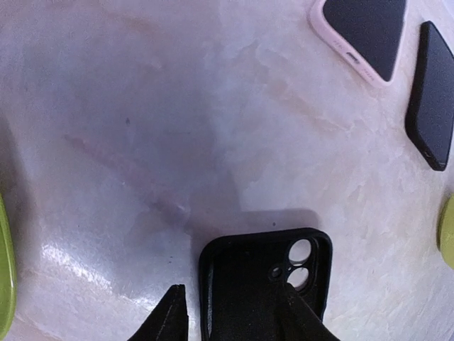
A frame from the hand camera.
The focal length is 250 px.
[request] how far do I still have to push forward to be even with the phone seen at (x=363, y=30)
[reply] Approximately 96 mm
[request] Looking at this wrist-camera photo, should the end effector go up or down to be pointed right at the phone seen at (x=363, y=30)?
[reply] Up
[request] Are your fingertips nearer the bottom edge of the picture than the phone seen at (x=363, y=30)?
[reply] Yes
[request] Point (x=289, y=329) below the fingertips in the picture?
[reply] Yes
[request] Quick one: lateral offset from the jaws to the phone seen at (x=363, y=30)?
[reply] Right: 89 mm
